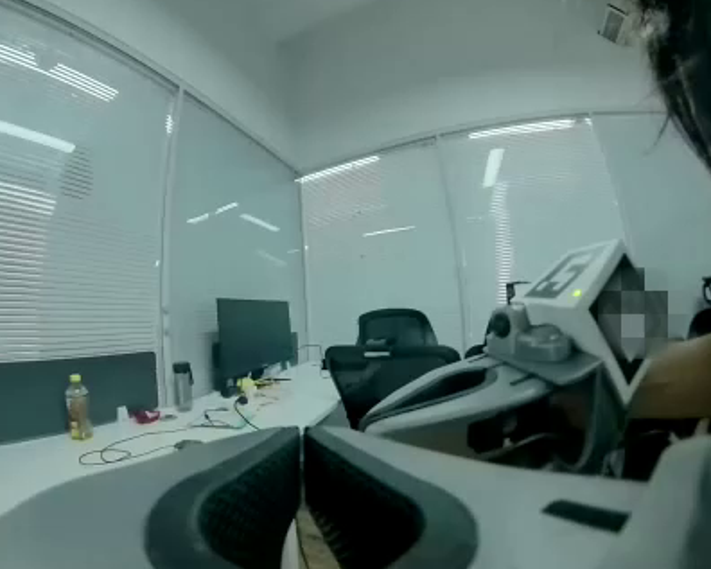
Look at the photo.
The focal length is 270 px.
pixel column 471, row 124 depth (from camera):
1.87 metres
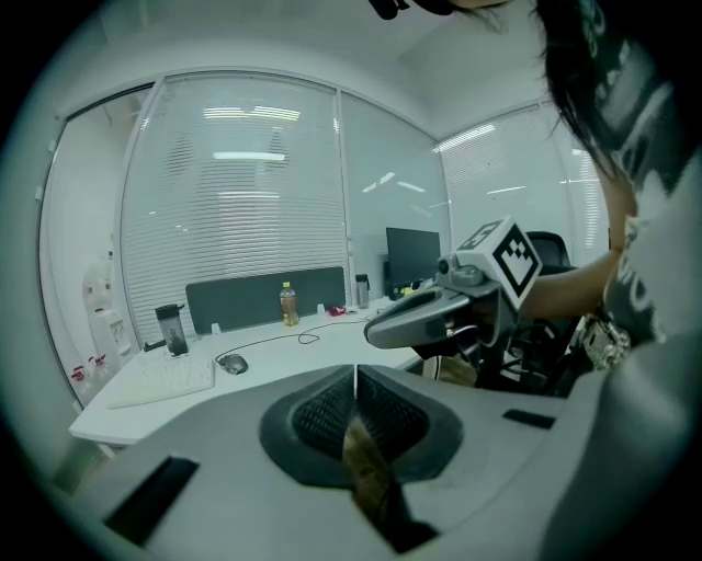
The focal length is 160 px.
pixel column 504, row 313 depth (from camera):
0.11 metres
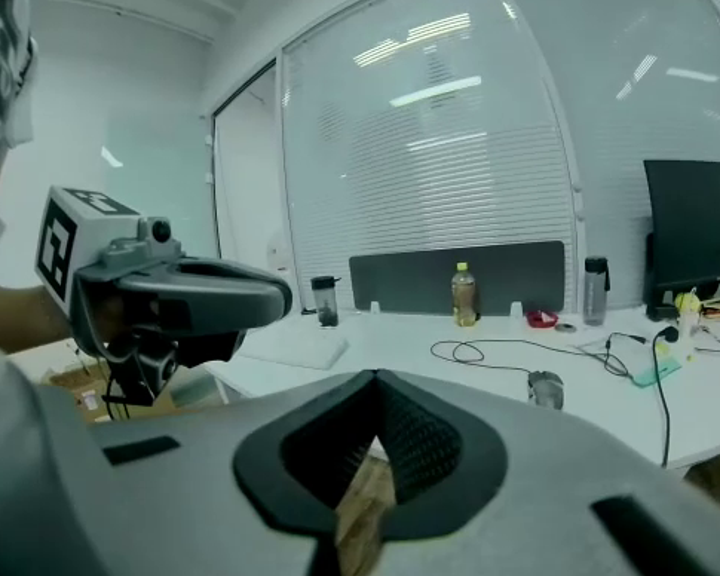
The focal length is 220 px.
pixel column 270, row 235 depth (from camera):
2.28 metres
